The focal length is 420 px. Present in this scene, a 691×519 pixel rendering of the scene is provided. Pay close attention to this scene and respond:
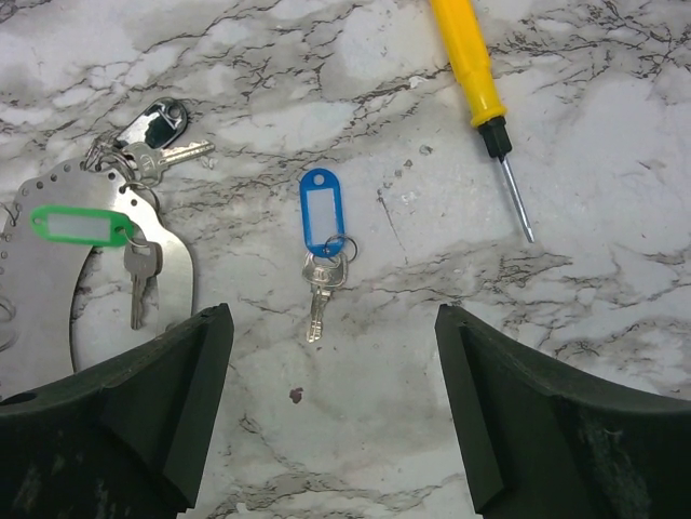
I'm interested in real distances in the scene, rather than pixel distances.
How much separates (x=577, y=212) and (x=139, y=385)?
0.227 meters

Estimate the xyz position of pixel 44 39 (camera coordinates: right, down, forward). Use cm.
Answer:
(-17.2, -12.6, 23.6)

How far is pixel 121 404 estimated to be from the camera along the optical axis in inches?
3.12

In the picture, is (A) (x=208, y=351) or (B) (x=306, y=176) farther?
(B) (x=306, y=176)

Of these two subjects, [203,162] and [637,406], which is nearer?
[637,406]

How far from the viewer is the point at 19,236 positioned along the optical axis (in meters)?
0.243

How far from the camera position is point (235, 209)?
0.237m

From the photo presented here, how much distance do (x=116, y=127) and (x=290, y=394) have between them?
181 millimetres

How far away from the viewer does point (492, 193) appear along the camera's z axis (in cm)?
23.1

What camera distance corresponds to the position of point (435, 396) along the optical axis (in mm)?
238

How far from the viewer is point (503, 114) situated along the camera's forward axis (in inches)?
8.44

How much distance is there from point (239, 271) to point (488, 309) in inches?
5.55

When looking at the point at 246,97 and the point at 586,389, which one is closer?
the point at 586,389

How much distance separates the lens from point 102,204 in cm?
24.0

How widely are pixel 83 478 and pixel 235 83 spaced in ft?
0.701

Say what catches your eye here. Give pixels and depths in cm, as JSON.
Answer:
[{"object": "blue-tagged key", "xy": [324, 233], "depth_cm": 23.4}, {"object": "green-tagged key", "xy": [81, 225], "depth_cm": 24.0}, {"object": "black-headed key", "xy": [159, 128], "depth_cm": 23.6}]

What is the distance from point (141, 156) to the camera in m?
0.237

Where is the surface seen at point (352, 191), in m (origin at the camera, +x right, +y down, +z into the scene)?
(0.002, -0.039, 0.234)
